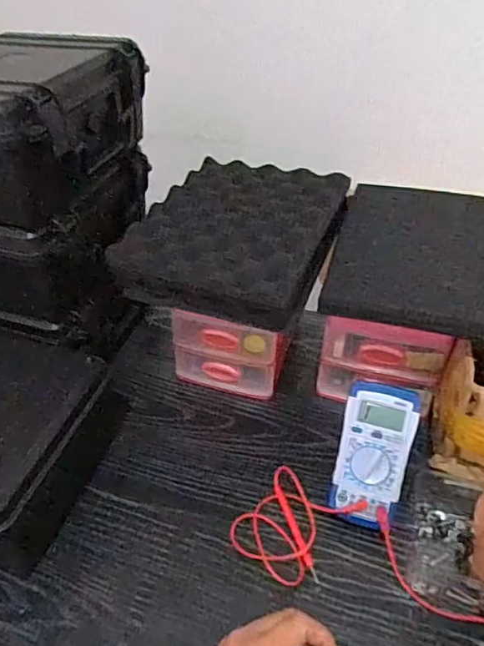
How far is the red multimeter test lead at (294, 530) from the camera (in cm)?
52.6
